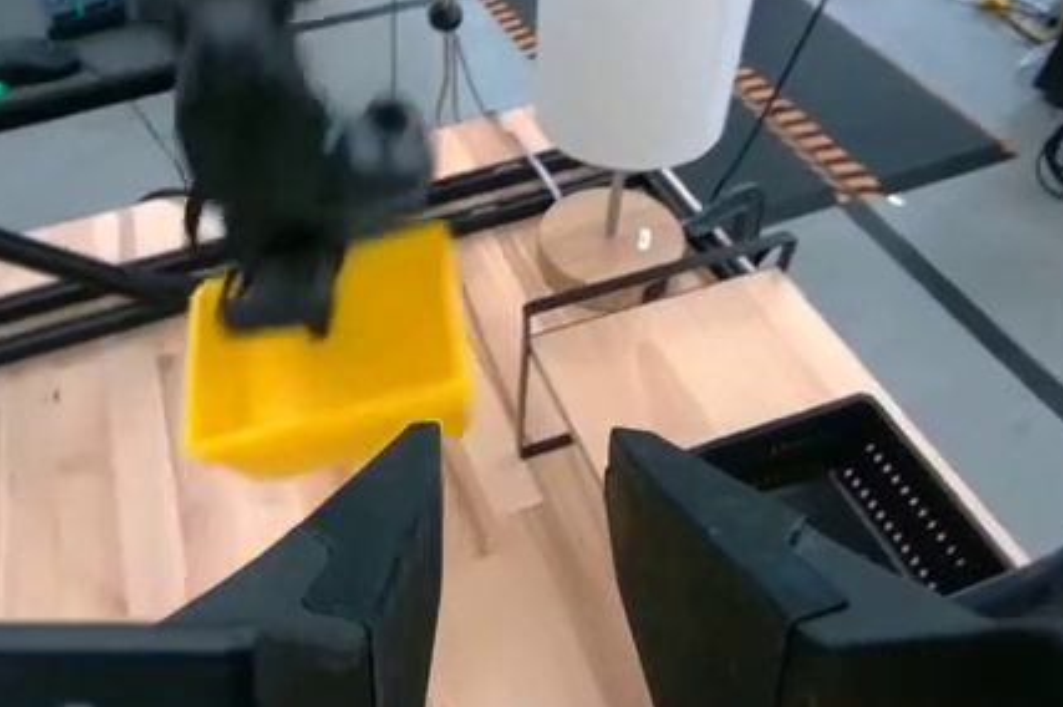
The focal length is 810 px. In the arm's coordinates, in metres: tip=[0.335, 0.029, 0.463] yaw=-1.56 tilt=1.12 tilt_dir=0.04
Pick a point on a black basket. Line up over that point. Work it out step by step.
Black basket: at (830, 459)
Spot straight below the gripper: below the picture
Offset right in the picture ≈ 0.183 m
Offset up in the picture ≈ 0.198 m
Picture right, in the arm's axes = (cos(yaw), sin(yaw)) = (cos(-1.56), sin(-1.56)) = (0.011, -1.000)
Picture up, in the arm's axes = (-sin(yaw), cos(yaw)) = (1.000, 0.011)
Move = offset right × picture right + offset up × picture up = 0.183 × (0.011, -1.000) + 0.198 × (1.000, 0.011) = (0.200, -0.181) m
New position = tip + move = (0.335, 0.029) + (0.200, -0.181) = (0.535, -0.152) m
Distance to move = √(0.200² + (-0.181)²) = 0.270 m
Lined up before moving (within 0.02 m)? 0.270 ≥ 0.02, so no
